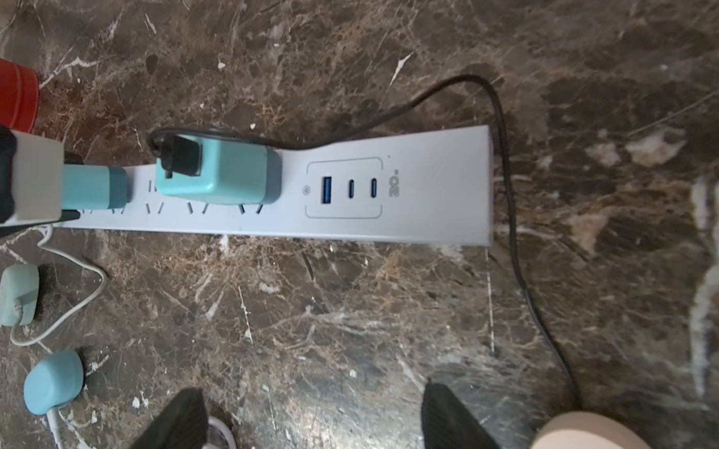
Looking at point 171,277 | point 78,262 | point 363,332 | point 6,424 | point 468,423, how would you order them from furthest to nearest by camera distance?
point 6,424, point 78,262, point 171,277, point 363,332, point 468,423

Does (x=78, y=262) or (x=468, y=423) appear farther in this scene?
(x=78, y=262)

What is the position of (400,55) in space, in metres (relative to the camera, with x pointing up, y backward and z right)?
(0.085, -0.187, 0.021)

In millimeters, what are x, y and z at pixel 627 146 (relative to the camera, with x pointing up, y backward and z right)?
(29, -151, 103)

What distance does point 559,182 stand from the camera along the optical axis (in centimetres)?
15.8

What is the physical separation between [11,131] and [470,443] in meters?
0.158

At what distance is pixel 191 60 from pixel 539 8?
9.05 inches

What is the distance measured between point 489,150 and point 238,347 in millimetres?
182

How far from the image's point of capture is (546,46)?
0.162 metres

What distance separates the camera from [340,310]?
0.195 meters

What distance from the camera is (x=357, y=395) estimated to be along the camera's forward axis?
18.9cm

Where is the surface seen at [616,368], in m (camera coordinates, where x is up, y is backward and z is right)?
(-0.051, -0.150, 0.096)

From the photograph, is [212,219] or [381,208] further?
[212,219]

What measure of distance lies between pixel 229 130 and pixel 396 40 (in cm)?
12.3

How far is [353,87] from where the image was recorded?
0.647ft

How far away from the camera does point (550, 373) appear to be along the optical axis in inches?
6.21

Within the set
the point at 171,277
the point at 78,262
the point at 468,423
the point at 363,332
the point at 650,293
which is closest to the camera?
the point at 468,423

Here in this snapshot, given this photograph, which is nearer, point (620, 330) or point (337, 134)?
point (620, 330)

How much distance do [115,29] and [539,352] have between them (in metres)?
0.404

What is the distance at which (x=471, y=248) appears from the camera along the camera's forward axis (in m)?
0.171

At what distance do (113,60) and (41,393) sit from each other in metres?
0.284

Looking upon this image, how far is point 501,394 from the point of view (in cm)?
16.4

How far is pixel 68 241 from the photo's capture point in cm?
31.1
